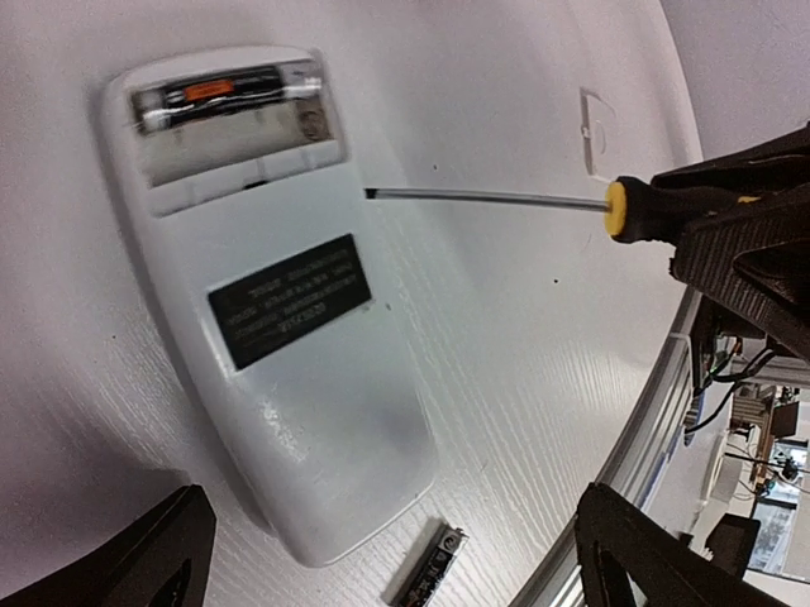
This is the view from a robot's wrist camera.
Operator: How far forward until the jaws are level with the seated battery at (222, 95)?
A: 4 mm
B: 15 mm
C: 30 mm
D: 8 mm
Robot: C: 30 mm
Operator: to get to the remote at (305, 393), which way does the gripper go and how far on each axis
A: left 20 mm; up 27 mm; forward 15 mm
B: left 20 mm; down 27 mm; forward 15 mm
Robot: A: left 20 mm; up 27 mm; forward 15 mm
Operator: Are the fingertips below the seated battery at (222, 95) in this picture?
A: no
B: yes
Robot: B: yes
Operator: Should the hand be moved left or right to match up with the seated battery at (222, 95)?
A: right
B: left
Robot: B: left
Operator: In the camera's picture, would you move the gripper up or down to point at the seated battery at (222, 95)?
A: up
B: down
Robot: A: up
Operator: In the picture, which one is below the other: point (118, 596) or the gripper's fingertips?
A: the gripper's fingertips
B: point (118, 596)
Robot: B: point (118, 596)
